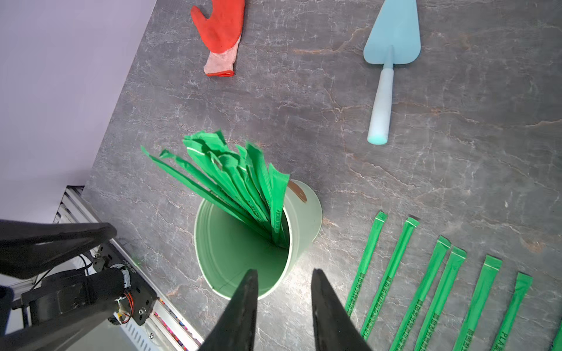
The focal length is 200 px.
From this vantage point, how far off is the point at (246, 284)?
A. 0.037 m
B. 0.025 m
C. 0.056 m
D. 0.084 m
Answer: D
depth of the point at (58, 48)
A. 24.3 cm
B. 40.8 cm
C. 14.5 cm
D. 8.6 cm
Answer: B
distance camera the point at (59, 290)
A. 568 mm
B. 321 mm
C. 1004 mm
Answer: B
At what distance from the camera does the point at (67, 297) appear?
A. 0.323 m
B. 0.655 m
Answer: A
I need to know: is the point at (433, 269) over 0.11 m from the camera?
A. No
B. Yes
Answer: B
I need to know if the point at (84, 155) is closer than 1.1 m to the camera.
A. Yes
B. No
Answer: A
